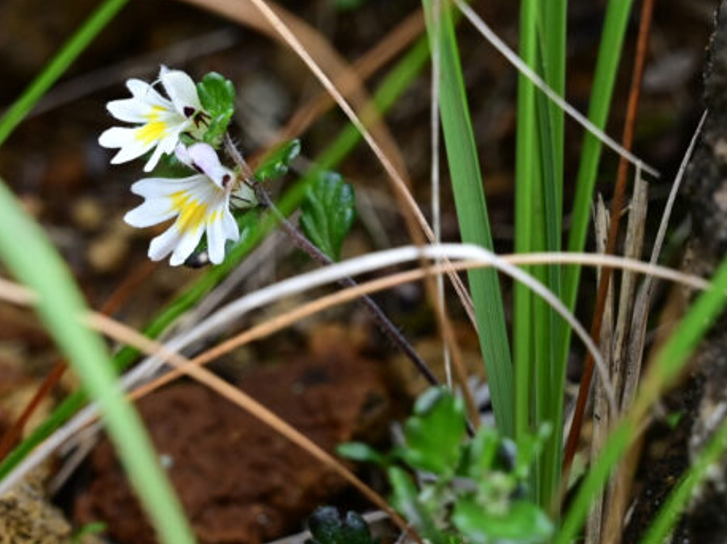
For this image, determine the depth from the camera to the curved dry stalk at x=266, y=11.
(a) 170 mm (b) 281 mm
(a)
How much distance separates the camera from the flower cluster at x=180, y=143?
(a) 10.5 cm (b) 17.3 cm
(b)
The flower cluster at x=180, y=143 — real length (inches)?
0.8 in.
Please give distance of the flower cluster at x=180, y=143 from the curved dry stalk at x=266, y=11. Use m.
0.015 m.
